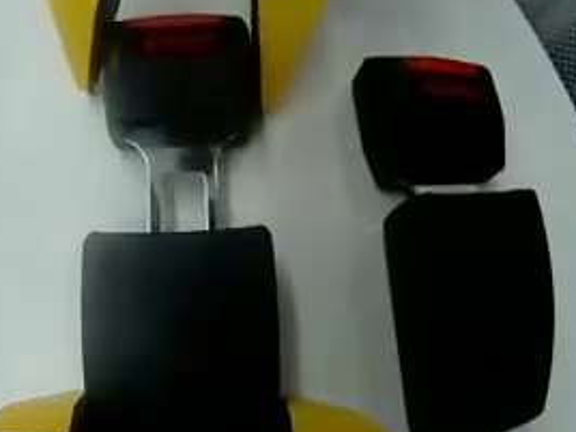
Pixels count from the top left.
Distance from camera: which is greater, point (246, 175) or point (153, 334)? I think point (246, 175).
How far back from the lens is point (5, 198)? 0.137 m, roughly.
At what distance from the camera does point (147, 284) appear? Its depth is about 0.109 m.
